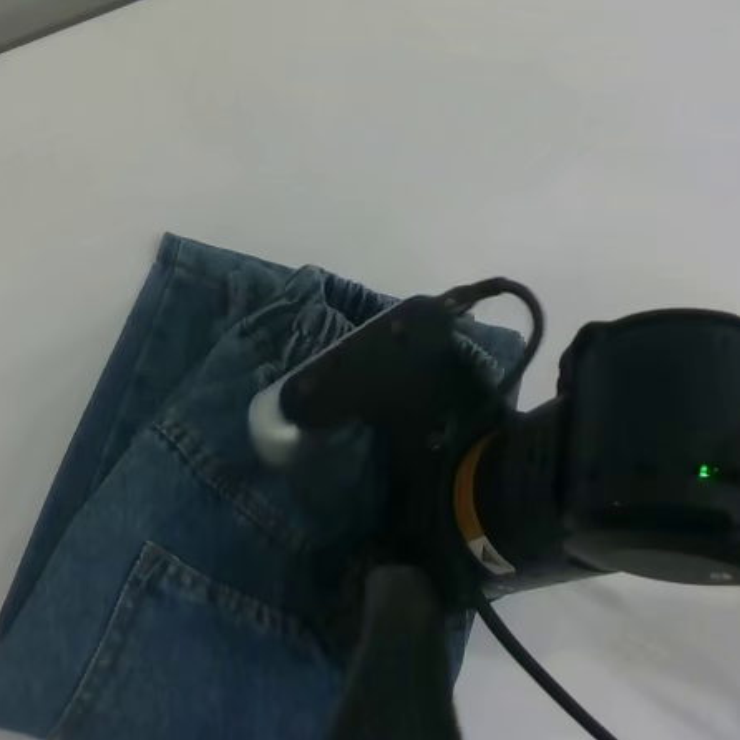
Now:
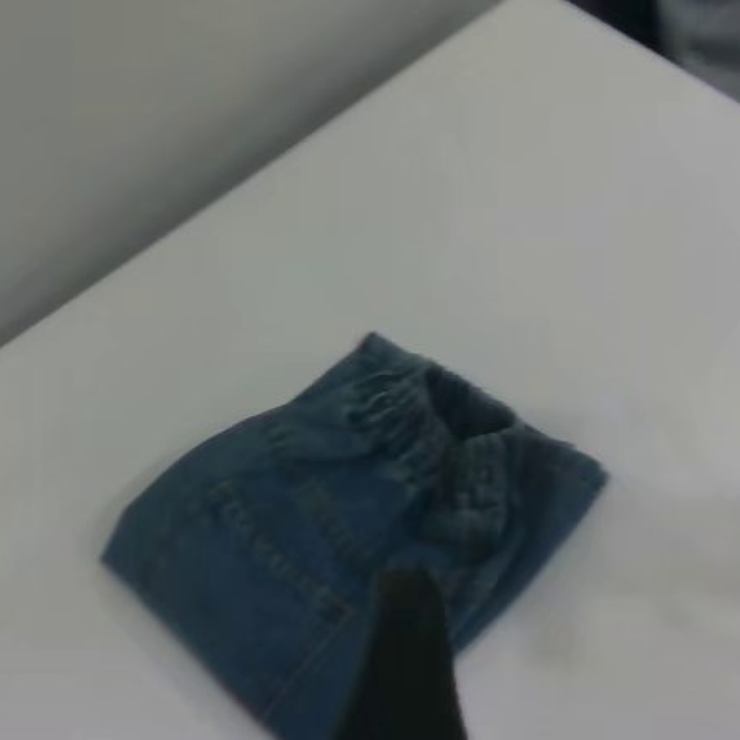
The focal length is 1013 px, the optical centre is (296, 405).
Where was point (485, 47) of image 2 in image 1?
out of view
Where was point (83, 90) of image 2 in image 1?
out of view
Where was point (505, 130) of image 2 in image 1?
out of view
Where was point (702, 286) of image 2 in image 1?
out of view
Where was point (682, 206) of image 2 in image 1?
out of view
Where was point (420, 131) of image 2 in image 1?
out of view
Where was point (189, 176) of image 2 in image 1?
out of view
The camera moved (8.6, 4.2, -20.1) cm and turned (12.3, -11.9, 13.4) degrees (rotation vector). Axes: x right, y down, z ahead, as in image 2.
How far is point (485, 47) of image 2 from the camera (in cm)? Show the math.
In image 1: out of view, so can't triangulate
Depth by eye ~ 78.0 cm
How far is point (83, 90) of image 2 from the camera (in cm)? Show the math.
In image 1: out of view, so can't triangulate
Depth by eye ~ 58.7 cm
